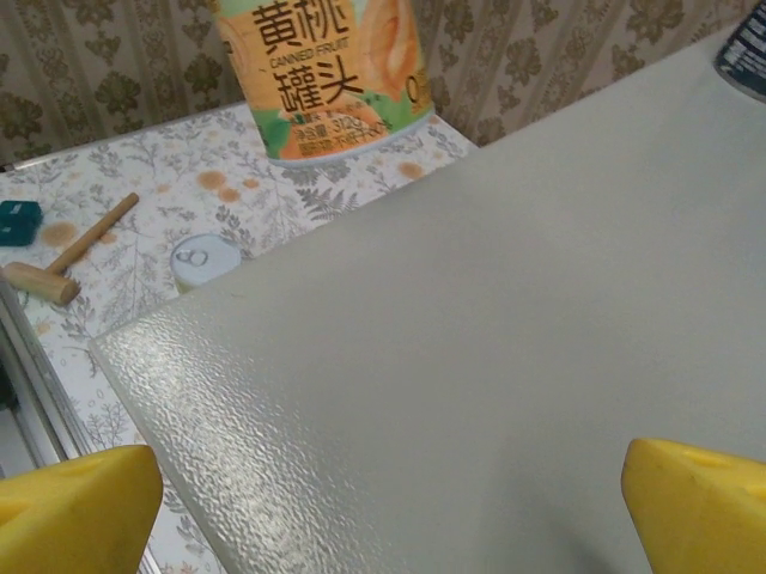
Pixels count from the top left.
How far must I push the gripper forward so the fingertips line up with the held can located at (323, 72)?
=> Around 10.1 cm to go.
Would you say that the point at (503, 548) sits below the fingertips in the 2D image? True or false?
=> True.
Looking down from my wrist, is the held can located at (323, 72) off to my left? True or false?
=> True
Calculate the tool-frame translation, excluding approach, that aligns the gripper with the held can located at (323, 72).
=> You'd move 2.1 cm to the left and 7.1 cm up.
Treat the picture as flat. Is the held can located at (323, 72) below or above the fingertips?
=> The held can located at (323, 72) appears above the fingertips in the picture.
